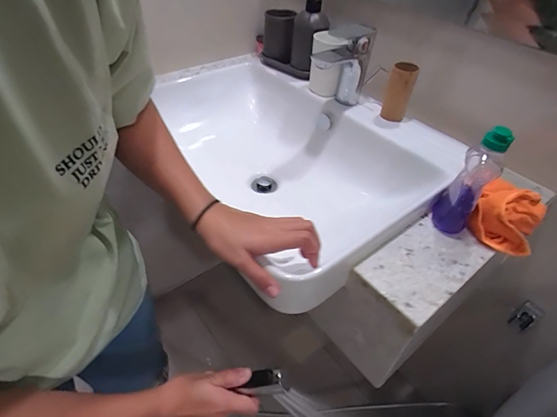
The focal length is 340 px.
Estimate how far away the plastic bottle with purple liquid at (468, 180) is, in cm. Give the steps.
Edges: (507, 127), (438, 230)
Actual span: about 17.7 cm
Apparent span = sqrt((507 - 438)^2 + (230 - 127)^2) = 124 px
Distance = focal length * actual span / apparent span = 340 * 17.7 / 124 = 48.5 cm
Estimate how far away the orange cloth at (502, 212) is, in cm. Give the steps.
Edges: (477, 199), (539, 224)
Actual span: about 9.9 cm
Apparent span = sqrt((539 - 477)^2 + (224 - 199)^2) = 67 px
Distance = focal length * actual span / apparent span = 340 * 9.9 / 67 = 50.2 cm
